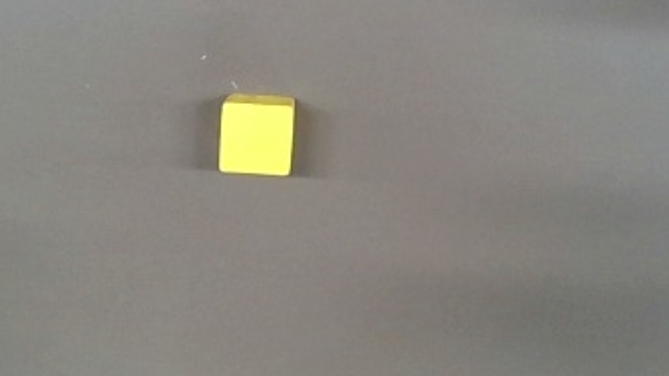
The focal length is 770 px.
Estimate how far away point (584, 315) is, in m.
0.607
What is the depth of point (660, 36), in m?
0.561
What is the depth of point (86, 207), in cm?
60.0
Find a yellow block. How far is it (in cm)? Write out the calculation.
Pixel: (255, 132)
Opposite edges: (254, 174), (260, 97)
Size in the image = √((260 - 254)² + (174 - 97)²) = 77 px
Actual size ≈ 5.4 cm
Distance = focal length × actual size / size in the image = 770 × 5.4 / 77 = 54.0 cm
